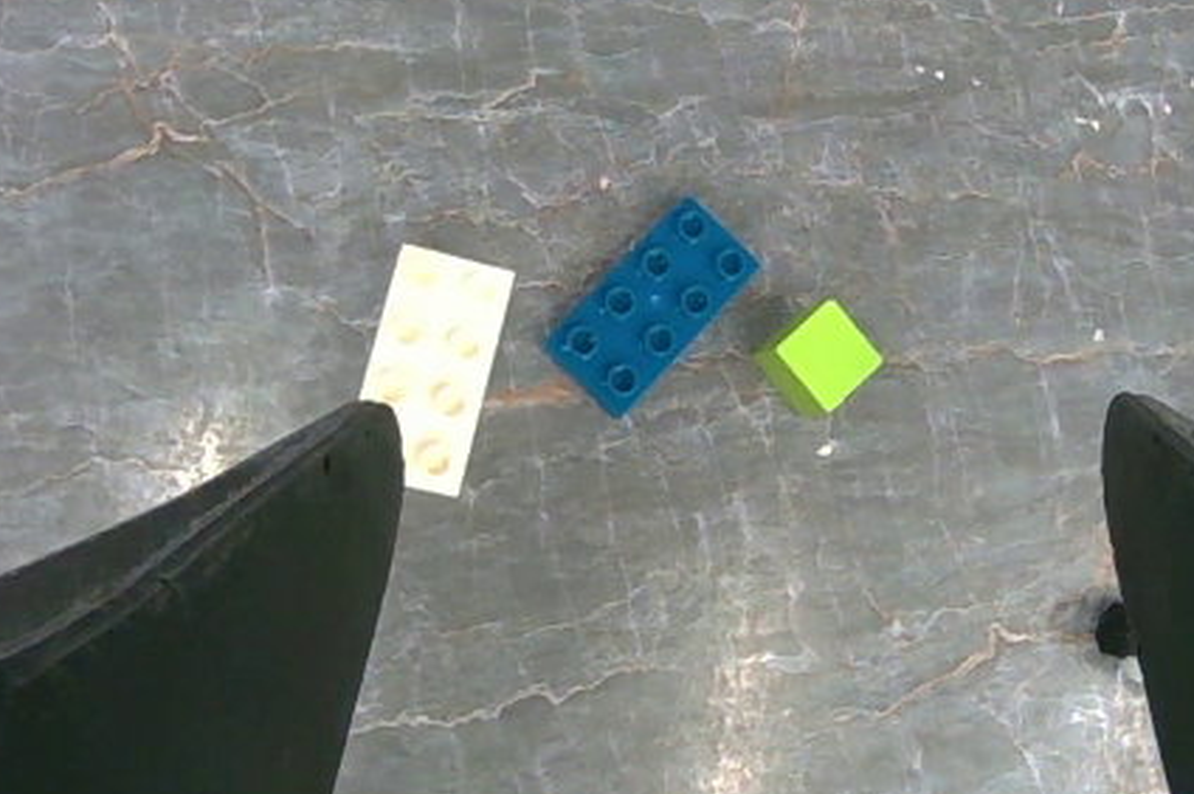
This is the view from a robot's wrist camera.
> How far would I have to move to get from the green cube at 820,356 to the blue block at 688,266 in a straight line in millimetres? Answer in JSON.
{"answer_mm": 48}
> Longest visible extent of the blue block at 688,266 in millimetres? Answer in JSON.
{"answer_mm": 64}
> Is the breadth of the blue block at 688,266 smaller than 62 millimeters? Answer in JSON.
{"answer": true}
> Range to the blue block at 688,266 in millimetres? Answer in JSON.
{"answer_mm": 365}
